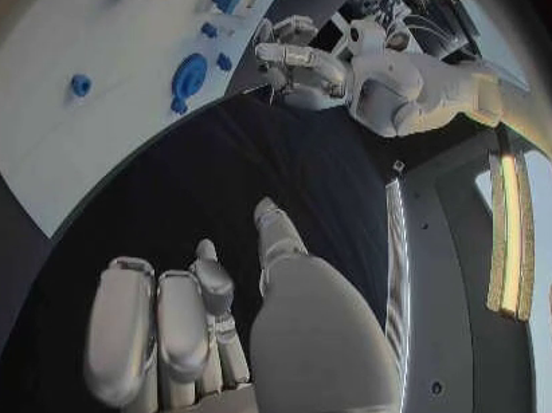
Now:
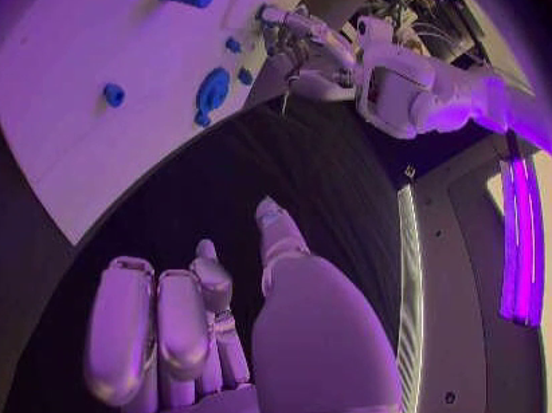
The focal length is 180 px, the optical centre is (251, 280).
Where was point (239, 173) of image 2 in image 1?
[224, 163]
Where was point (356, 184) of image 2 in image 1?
[344, 176]
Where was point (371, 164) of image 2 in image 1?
[360, 157]
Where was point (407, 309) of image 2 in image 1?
[394, 301]
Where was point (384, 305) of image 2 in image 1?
[372, 298]
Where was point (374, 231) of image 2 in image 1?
[361, 223]
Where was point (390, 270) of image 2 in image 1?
[377, 262]
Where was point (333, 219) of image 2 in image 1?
[320, 210]
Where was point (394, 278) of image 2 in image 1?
[381, 271]
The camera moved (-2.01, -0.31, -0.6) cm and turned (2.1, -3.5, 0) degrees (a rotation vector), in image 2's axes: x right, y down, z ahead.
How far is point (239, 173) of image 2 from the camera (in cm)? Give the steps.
In image 1: (224, 163)
Lens distortion: too large to triangulate
Depth ~ 70.2 cm
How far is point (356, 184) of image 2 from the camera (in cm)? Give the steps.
In image 1: (344, 176)
Lens distortion: too large to triangulate
Depth ~ 125.9 cm
